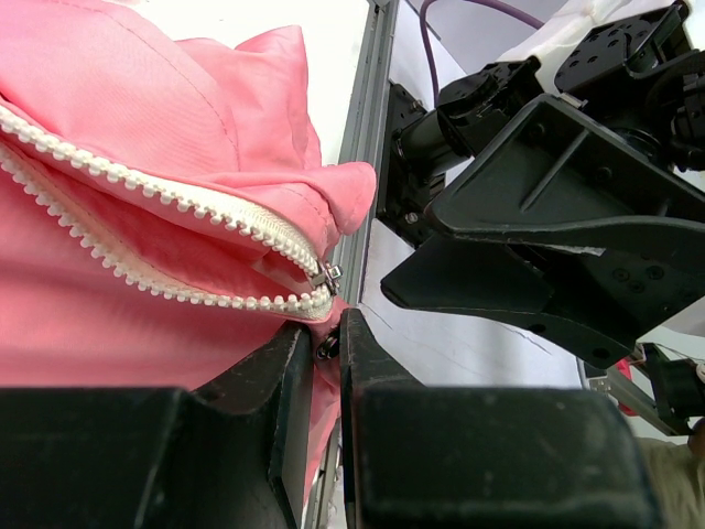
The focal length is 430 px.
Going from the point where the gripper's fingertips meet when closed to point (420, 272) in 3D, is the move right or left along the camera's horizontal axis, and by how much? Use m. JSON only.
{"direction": "right", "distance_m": 0.037}

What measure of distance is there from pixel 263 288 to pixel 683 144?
22.7 cm

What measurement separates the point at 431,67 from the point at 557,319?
52.3 cm

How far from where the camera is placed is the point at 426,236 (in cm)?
44.9

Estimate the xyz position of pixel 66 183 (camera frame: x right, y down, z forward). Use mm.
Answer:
(-66, -20, 101)

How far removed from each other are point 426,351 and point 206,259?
324mm

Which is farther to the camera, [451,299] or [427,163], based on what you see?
[427,163]

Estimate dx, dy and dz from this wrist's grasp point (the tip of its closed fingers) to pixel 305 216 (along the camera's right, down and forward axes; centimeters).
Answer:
(-0.5, -3.0, -3.8)

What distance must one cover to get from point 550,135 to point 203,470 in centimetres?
17.5

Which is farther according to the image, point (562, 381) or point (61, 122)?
point (562, 381)

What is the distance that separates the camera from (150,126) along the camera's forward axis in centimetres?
11.1

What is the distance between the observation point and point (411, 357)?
385 mm

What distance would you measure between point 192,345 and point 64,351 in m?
0.039

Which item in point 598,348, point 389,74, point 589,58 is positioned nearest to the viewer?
point 598,348

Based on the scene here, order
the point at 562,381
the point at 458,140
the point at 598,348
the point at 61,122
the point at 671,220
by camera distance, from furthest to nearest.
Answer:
1. the point at 562,381
2. the point at 458,140
3. the point at 598,348
4. the point at 671,220
5. the point at 61,122

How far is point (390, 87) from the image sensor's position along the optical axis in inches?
19.95

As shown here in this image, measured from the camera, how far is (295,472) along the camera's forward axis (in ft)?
0.321

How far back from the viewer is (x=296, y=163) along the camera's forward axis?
21.6cm

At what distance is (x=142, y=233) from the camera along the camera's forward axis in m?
0.110

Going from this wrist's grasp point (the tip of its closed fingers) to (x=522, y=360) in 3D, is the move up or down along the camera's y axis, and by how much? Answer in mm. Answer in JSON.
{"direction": "down", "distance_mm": 101}

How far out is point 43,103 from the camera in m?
0.094

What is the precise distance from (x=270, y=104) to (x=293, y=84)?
0.74 inches

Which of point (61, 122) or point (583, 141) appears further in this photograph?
point (583, 141)

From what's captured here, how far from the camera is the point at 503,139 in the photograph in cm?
17.0

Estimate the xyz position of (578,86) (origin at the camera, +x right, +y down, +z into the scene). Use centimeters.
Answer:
(14.3, -11.1, 26.1)

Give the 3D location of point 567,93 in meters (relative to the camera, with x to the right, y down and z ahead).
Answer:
(0.139, -0.109, 0.267)

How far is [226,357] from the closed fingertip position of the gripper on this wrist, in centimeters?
4.1
